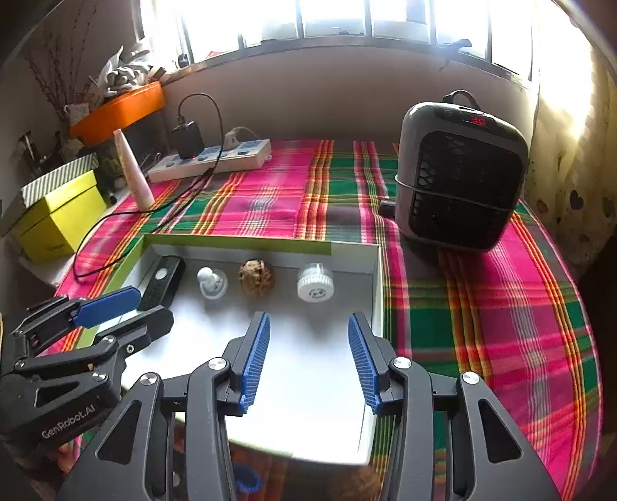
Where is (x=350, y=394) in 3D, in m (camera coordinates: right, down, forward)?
(0.028, 0.088, 0.133)

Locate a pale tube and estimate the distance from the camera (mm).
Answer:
[133, 174], 277 mm

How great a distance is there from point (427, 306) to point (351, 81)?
1.475 feet

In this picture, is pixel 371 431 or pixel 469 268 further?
pixel 469 268

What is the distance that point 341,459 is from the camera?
4.05 inches

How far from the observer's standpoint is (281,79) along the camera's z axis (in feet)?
1.31

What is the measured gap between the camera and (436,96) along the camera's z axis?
0.35m

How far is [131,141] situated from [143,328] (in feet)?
1.73

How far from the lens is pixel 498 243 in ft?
0.68

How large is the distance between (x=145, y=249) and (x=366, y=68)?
49.4 centimetres

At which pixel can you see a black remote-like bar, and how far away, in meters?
[162,285], 0.180 meters

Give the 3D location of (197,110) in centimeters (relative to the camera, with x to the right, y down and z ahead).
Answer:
(-27.1, -36.7, 46.0)

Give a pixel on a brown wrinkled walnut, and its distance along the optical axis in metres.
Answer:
(257,278), 0.174 metres

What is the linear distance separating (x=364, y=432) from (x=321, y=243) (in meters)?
0.14

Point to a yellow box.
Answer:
(58,220)

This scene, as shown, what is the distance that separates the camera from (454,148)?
13.6cm

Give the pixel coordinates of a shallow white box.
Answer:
(376,278)

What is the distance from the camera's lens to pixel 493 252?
7.79 inches

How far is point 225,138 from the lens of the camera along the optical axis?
1.183 ft

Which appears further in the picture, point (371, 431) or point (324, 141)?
point (324, 141)

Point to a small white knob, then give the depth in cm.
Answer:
[211, 282], 18.1 cm

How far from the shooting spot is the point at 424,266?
0.20m
